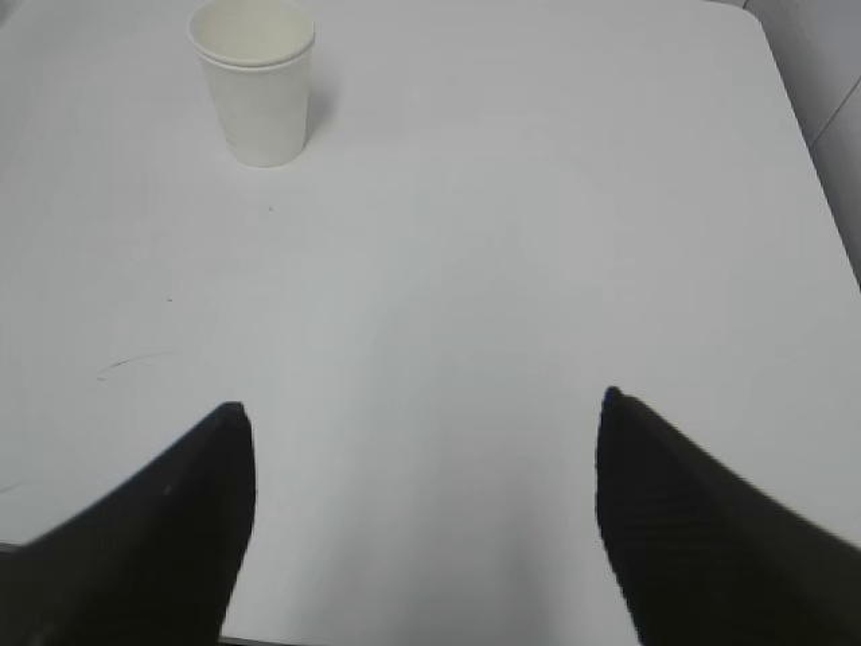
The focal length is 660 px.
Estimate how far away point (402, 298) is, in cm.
39.3
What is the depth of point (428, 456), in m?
0.336
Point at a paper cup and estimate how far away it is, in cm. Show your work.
Location: (252, 43)
Edges: (207, 83), (308, 83)
Span in pixels = 308 − 207 = 101 px
Actual span ≈ 6.0 cm
Distance = focal length × actual span / span in pixels = 660 × 6.0 / 101 = 39.2 cm
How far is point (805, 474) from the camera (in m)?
0.352
